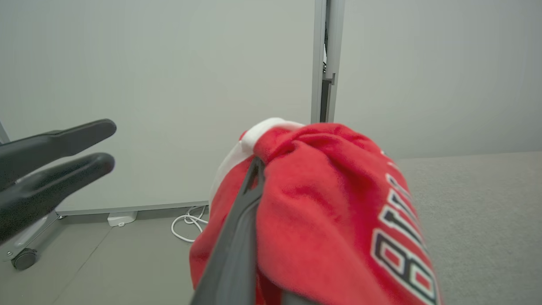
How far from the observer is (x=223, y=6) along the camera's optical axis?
1.757 feet

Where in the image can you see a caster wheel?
(24, 259)

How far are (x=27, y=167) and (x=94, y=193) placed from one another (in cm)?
82.1

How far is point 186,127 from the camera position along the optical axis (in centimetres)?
67.0

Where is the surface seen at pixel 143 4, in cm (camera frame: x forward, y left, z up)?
(51.9, 31.7, 36.7)

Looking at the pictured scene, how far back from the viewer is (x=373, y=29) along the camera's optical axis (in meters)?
0.581

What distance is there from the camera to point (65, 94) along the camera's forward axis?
59.7 centimetres

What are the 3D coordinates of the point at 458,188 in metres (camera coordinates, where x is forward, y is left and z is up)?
(0.335, -0.298, -0.058)

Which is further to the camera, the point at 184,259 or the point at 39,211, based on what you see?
the point at 184,259

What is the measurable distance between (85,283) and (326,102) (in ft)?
2.929

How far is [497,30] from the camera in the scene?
59.2cm

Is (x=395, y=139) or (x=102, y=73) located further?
(x=395, y=139)

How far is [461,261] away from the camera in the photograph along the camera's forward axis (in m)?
0.225

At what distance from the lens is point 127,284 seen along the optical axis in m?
0.601

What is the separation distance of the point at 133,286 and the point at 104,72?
60.2 cm

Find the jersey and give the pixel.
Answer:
(325, 205)

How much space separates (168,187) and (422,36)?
92.5cm

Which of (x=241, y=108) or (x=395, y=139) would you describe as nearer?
(x=241, y=108)

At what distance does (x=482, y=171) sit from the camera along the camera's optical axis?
0.385 metres
